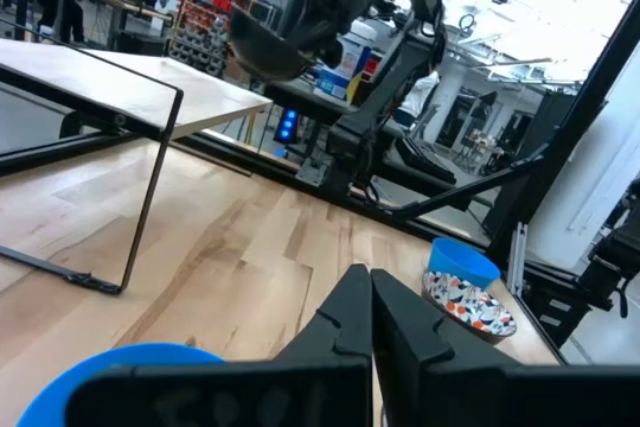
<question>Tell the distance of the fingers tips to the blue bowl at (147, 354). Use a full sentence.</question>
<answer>The straight-line distance between the gripper tips and the blue bowl at (147, 354) is 201 millimetres.</answer>
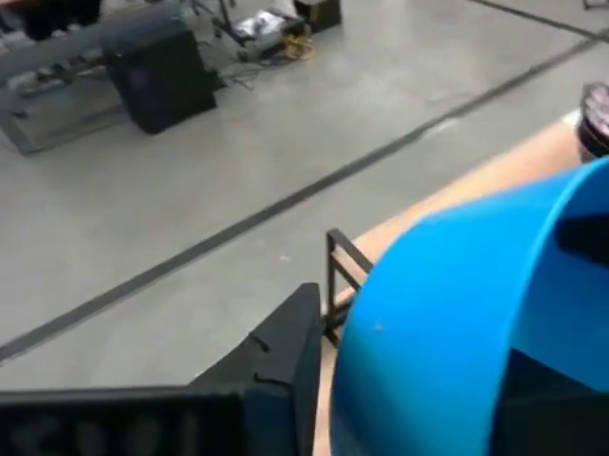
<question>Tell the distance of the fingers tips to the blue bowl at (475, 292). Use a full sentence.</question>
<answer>The straight-line distance between the gripper tips and the blue bowl at (475, 292) is 46 millimetres.</answer>
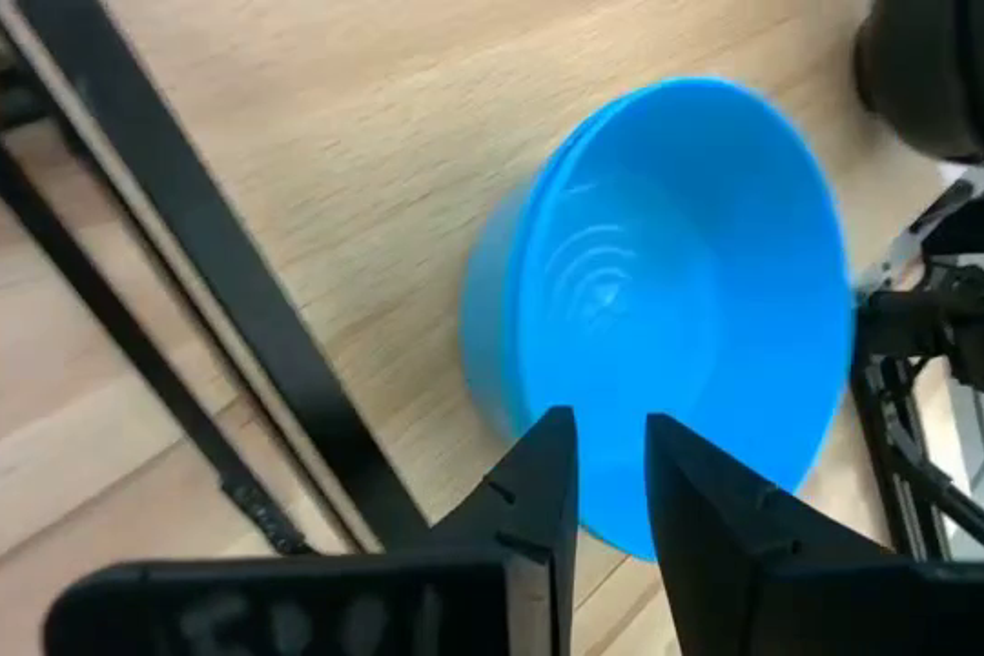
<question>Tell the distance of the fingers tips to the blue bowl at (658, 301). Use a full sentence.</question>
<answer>The straight-line distance between the gripper tips and the blue bowl at (658, 301) is 91 millimetres.</answer>
